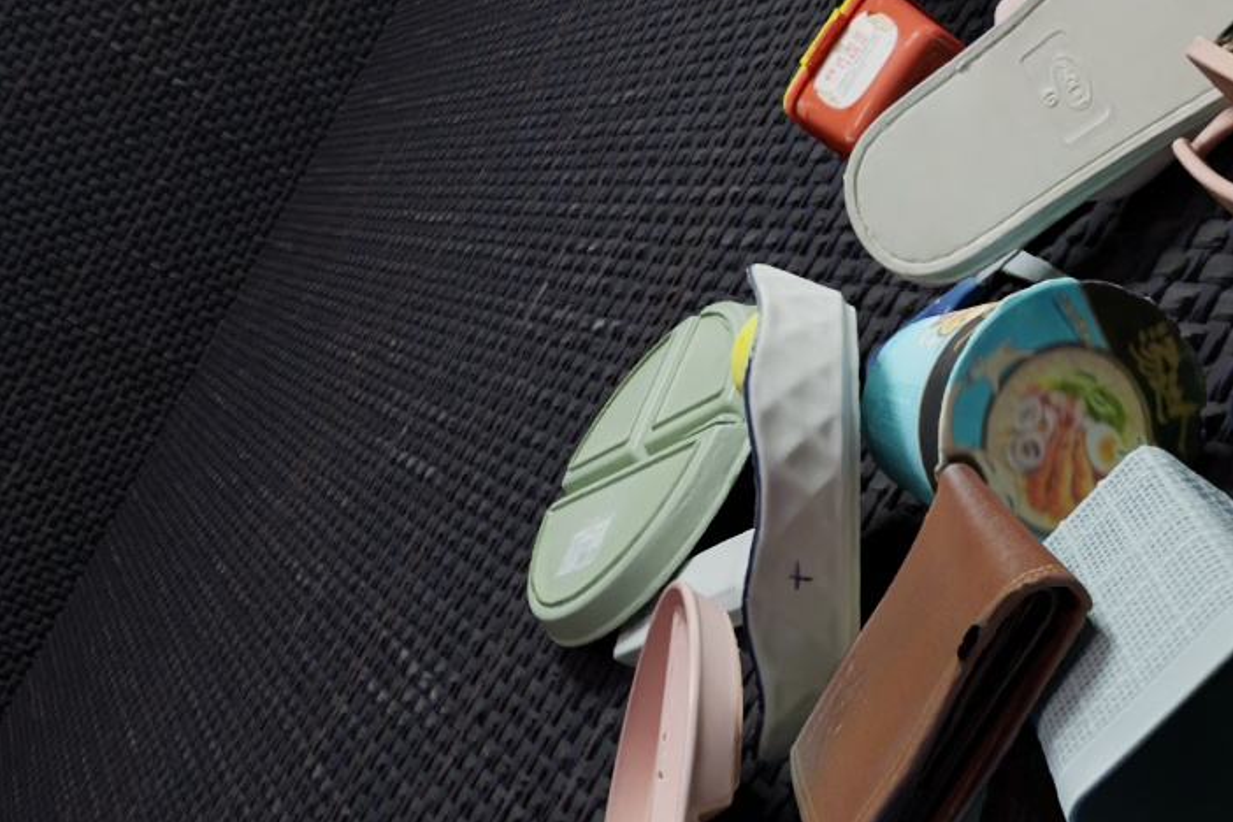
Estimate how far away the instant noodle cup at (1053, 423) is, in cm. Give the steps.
Opposite edges: (860, 405), (1204, 405)
True span across the line of sight ≈ 13.4 cm
Span in the image = 1204 − 860 = 344 px
Focal length ≈ 1610 px
Distance = focal length × true span / span in the image = 1610 × 13.4 / 344 = 62.7 cm
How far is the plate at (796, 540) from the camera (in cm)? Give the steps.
Opposite edges: (790, 272), (783, 756)
True span across the line of sight ≈ 20.1 cm
Span in the image = √((790 − 783)² + (756 − 272)²) = 484 px
Distance = focal length × true span / span in the image = 1610 × 20.1 / 484 = 66.9 cm
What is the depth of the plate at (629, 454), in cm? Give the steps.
Opposite edges: (755, 306), (548, 637)
True span across the line of sight ≈ 22.6 cm
Span in the image = √((755 − 548)² + (637 − 306)²) = 390 px
Distance = focal length × true span / span in the image = 1610 × 22.6 / 390 = 93.3 cm
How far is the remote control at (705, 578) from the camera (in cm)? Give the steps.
Opposite edges: (614, 659), (753, 530)
True span across the line of sight ≈ 9.9 cm
Span in the image = √((753 − 614)² + (659 − 530)²) = 190 px
Distance = focal length × true span / span in the image = 1610 × 9.9 / 190 = 83.9 cm
